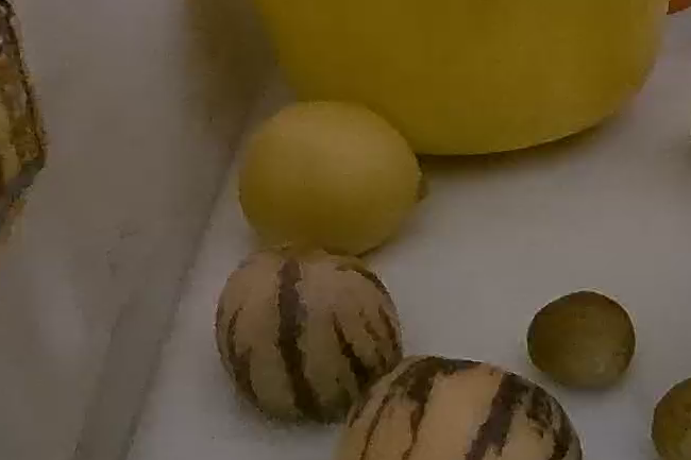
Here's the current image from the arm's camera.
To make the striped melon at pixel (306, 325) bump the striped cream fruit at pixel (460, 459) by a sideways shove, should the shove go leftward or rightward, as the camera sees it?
Rightward
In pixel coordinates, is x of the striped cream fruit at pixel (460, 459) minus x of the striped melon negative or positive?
Positive
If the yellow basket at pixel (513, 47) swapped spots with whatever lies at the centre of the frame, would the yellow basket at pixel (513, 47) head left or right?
Left
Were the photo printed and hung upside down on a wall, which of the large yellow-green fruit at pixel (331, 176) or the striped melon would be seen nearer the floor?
The large yellow-green fruit
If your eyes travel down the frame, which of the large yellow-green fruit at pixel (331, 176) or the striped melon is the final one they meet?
The striped melon
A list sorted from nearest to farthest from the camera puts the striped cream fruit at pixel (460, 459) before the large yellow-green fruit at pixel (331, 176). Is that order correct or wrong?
Correct
